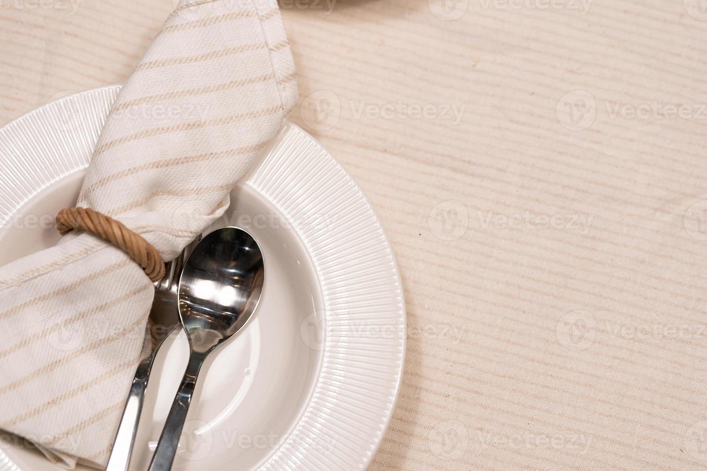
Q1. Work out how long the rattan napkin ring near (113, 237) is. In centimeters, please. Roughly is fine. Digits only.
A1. 5

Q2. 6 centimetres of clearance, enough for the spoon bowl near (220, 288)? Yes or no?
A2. yes

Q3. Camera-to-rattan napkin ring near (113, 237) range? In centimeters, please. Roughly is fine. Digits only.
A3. 32

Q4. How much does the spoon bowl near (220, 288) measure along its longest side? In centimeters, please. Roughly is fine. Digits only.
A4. 7

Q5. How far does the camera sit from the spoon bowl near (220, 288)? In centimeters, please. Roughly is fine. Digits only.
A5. 37

